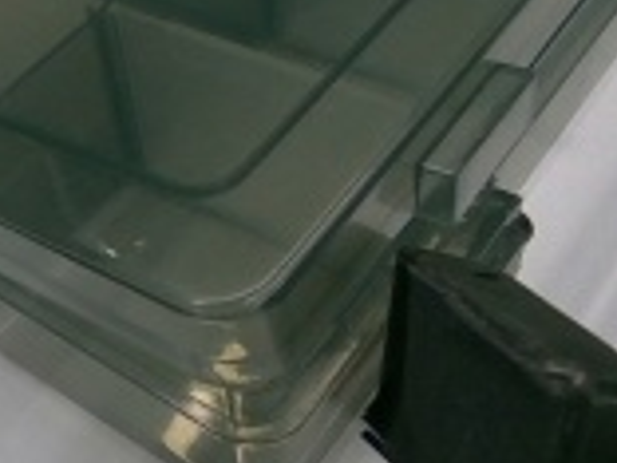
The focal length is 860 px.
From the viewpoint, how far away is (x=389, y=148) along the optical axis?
101 millimetres

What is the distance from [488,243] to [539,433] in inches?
1.20

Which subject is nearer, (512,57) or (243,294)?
(243,294)

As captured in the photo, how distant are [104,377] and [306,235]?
46 millimetres

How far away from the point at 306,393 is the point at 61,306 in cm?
3.3

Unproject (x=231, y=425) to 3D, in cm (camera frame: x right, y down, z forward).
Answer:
(-0.9, 2.2, 9.7)

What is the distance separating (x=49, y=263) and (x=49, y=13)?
0.06 m

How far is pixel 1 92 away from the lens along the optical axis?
4.84 inches

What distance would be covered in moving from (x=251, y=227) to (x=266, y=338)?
0.040ft

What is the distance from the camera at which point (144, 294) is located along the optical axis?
0.09 meters

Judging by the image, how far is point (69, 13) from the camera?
0.14m

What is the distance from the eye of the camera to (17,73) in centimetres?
12.7

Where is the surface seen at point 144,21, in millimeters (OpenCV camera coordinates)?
(-26, -33, 136)

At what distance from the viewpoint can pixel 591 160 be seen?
0.570 feet

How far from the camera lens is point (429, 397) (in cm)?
9.4

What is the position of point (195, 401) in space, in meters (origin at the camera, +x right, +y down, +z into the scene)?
(-0.013, 0.020, 0.099)

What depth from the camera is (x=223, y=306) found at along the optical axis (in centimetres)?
8.6

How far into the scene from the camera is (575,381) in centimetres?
7.7
